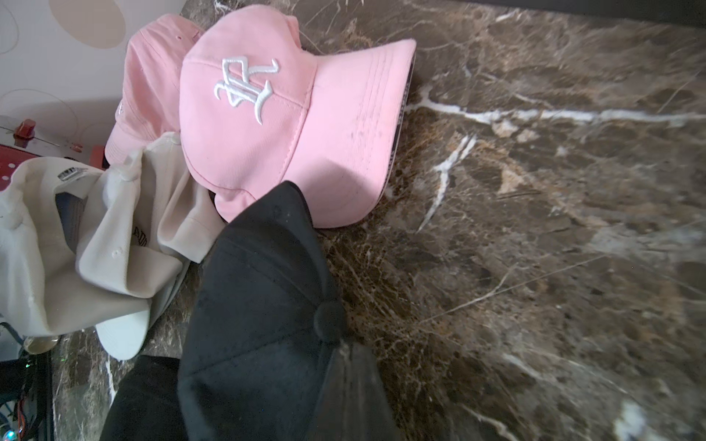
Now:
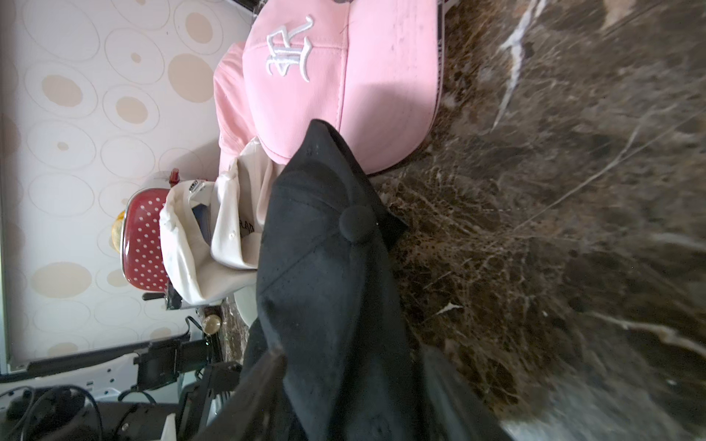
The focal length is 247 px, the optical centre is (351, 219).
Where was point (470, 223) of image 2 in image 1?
[387, 306]
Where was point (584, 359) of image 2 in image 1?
[451, 440]
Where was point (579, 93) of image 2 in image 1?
[478, 232]
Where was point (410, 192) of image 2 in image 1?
[340, 259]
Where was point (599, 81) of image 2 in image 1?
[491, 229]
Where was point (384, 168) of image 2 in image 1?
[321, 227]
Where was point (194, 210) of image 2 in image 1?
[58, 198]
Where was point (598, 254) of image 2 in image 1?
[471, 360]
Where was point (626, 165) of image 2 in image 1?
[497, 298]
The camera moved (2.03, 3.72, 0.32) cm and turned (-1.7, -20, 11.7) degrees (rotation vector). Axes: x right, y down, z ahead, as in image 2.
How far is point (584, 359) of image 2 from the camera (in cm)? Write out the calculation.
In image 1: (451, 440)
Lens distortion: small, but non-square pixels can throw off triangulation
Estimated depth ≈ 10.6 cm
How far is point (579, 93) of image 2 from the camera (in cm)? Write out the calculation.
In image 1: (478, 232)
Lens distortion: small, but non-square pixels can throw off triangulation
Estimated depth ≈ 11.5 cm
